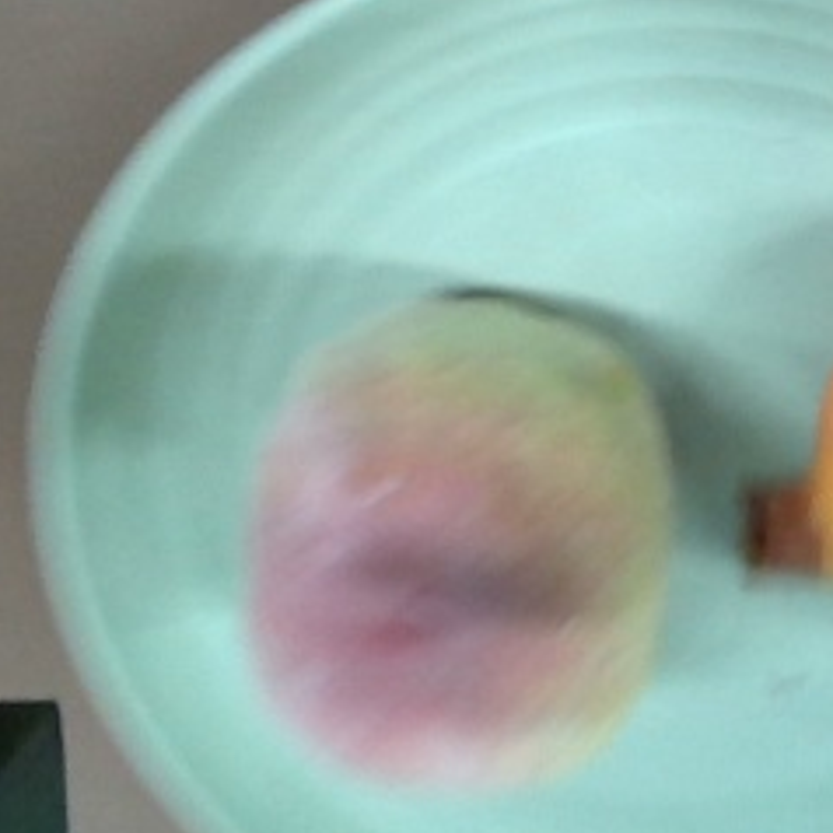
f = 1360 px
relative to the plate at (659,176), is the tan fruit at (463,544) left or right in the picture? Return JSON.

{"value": "left"}

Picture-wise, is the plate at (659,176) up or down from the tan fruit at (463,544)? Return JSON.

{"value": "up"}

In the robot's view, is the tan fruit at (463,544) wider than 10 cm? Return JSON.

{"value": false}

